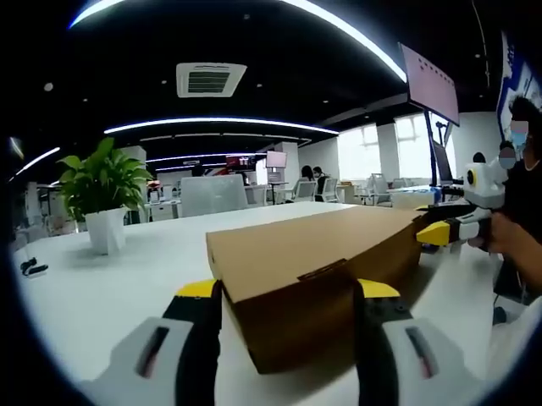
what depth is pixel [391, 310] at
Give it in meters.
~0.066 m
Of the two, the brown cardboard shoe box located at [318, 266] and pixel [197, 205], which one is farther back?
pixel [197, 205]
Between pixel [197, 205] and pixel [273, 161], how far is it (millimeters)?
~2918 mm
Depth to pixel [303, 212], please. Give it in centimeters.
~84.7 cm
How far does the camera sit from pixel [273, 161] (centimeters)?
~376.7 cm
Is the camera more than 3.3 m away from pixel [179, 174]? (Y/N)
Y
